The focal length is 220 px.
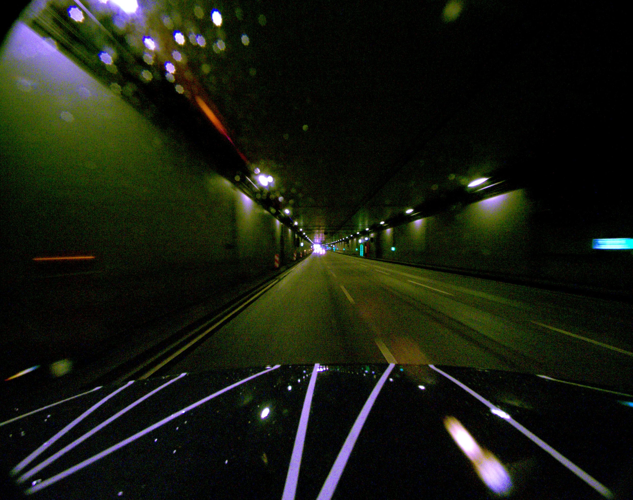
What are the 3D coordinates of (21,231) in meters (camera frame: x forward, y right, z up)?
(2.66, -3.54, 0.25)

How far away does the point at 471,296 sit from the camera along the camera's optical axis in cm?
827

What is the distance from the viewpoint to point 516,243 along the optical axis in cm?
1007

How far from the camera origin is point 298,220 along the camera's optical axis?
26.4m

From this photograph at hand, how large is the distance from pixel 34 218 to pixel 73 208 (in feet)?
1.56

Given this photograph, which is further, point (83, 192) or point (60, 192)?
point (83, 192)

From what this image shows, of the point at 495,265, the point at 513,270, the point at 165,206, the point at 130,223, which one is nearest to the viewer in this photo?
the point at 130,223

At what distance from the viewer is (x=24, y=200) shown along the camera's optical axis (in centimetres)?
267

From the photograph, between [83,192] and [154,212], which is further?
[154,212]

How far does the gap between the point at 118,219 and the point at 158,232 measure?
1.01 meters

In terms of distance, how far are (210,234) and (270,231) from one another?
9045 millimetres

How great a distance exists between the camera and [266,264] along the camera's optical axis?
1484 cm

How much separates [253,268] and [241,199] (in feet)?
12.1

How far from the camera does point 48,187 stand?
2.91 m

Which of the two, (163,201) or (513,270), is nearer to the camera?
(163,201)

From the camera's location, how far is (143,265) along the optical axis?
446 cm

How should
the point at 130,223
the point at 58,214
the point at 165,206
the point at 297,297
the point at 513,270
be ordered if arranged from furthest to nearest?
the point at 513,270
the point at 297,297
the point at 165,206
the point at 130,223
the point at 58,214

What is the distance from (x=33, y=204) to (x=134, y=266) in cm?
174

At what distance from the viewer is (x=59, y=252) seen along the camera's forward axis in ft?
9.93

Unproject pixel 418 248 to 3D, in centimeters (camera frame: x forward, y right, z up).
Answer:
(1987, 904, 37)

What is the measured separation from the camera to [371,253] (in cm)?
3756

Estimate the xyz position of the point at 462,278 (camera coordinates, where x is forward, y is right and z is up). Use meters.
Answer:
(12.16, 7.93, -1.45)

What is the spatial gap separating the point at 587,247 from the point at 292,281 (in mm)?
11490
